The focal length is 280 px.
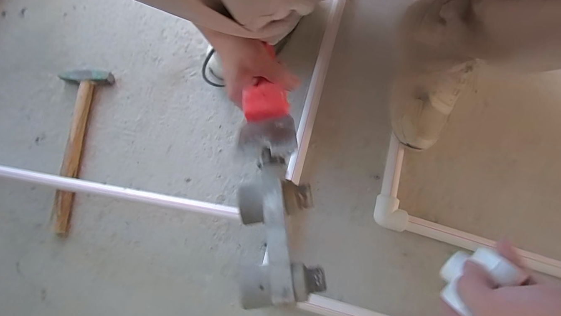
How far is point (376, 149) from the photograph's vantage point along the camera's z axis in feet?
1.738

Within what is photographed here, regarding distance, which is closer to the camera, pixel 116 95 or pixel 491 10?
pixel 491 10

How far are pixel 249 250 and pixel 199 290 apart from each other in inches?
4.02

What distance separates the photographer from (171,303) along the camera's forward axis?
45.5cm

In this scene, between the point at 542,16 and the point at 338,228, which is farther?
the point at 338,228

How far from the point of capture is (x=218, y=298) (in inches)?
17.96

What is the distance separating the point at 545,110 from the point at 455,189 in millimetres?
241

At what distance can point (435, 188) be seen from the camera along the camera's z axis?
515 millimetres

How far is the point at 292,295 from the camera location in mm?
223

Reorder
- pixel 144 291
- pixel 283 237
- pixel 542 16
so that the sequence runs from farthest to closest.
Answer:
pixel 144 291
pixel 542 16
pixel 283 237

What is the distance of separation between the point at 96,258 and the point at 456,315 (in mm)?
521

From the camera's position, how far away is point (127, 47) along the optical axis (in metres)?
0.583

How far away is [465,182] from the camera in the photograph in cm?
51.9

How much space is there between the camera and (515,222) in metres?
0.490

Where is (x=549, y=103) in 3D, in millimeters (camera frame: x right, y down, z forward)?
(513, -104, 554)

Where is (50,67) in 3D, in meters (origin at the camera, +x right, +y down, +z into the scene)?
(-0.472, -0.185, 0.561)

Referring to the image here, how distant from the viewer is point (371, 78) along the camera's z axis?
0.553 metres

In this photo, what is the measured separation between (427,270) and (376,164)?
188 mm

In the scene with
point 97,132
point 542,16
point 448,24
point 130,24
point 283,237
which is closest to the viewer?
point 283,237

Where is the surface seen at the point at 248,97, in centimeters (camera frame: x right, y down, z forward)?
(-3.7, -7.0, 32.5)

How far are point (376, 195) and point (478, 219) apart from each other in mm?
172

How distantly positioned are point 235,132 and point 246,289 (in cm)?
27.4

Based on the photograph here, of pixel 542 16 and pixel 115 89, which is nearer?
pixel 542 16
